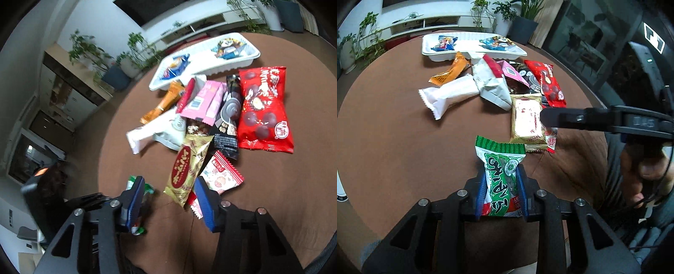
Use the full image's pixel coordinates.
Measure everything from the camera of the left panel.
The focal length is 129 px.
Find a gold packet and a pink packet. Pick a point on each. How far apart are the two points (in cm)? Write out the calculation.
Gold packet: at (187, 168), depth ≈ 13.9 cm
Pink packet: at (206, 101), depth ≈ 15.2 cm
Offset in the image plane ≈ 8.6 cm
Depth offset = 15.2 - 13.9 = 1.3 cm
Total distance = √(offset in the image plane² + depth offset²) = √(8.6² + 1.3²) = 8.7 cm
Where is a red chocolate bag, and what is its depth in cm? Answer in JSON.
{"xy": [263, 109], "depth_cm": 10.6}
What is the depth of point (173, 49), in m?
1.54
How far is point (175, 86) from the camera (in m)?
0.23
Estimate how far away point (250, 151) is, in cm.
12.1
